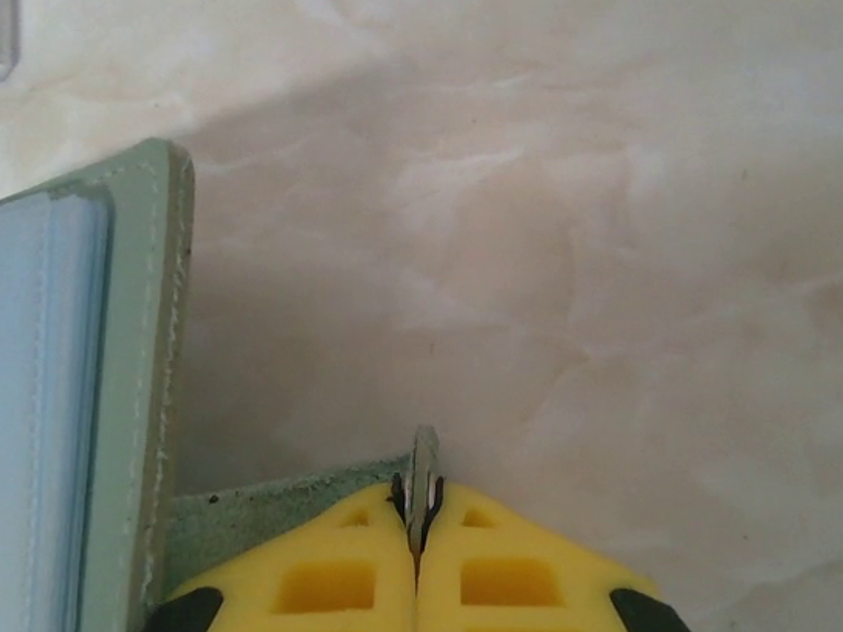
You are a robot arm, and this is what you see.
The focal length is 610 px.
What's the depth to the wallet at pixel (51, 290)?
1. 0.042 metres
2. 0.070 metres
2.

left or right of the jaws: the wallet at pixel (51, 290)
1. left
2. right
1.

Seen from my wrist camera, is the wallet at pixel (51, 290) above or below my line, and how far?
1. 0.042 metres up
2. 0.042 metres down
1.

